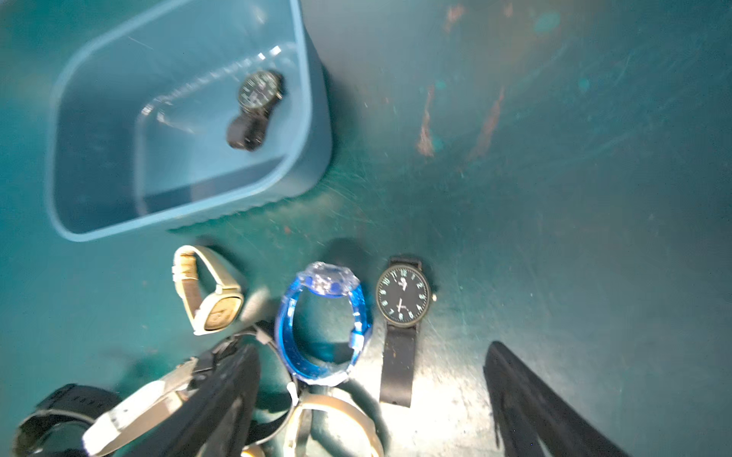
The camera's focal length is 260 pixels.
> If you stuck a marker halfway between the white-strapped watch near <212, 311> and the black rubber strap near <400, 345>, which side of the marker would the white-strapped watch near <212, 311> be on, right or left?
left
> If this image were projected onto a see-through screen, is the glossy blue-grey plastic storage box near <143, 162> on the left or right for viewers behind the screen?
right
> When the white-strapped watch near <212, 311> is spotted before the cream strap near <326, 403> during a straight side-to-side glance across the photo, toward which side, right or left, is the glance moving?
right
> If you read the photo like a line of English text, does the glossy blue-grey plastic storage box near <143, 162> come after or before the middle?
before
